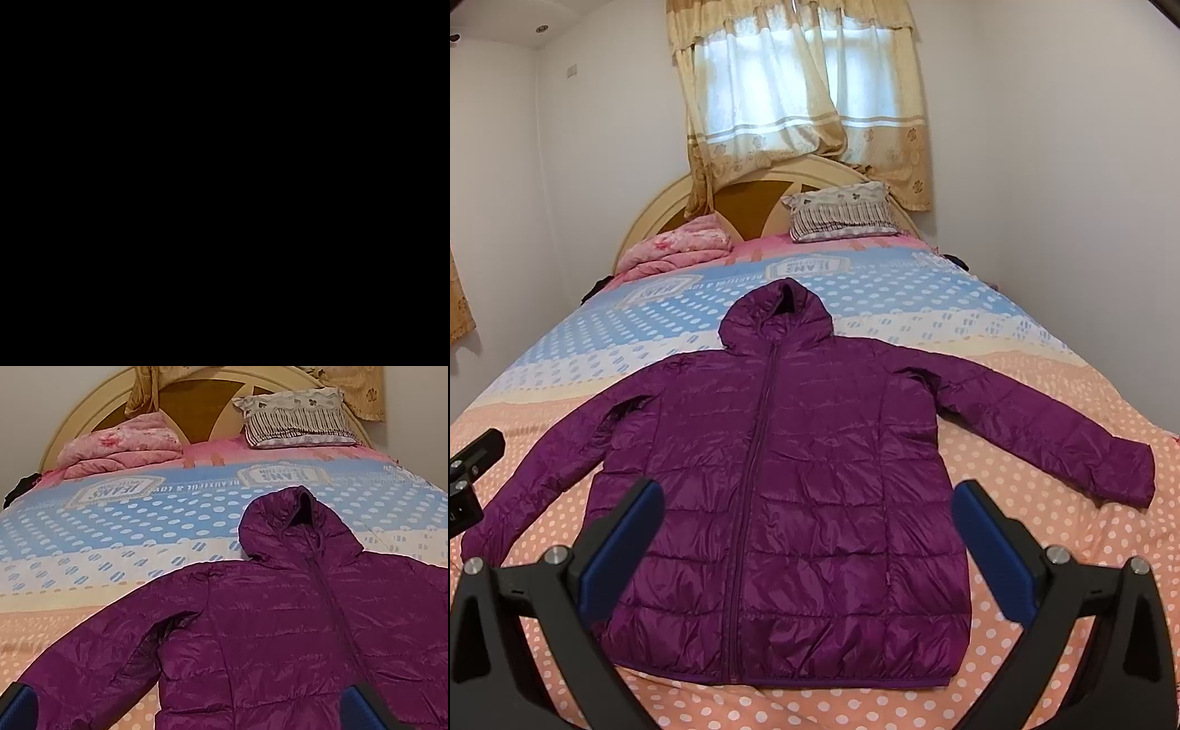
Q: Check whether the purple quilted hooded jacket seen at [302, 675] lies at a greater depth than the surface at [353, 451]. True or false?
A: False.
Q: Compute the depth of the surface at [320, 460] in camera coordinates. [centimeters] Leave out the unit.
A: 138.9
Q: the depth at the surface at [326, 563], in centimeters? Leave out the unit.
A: 61.8
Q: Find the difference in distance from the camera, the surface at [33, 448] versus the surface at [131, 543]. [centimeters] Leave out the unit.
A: 113.5
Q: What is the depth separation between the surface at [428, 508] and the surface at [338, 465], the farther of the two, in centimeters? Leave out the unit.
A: 43.5
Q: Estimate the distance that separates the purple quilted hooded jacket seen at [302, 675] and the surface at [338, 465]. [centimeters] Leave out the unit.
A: 109.4
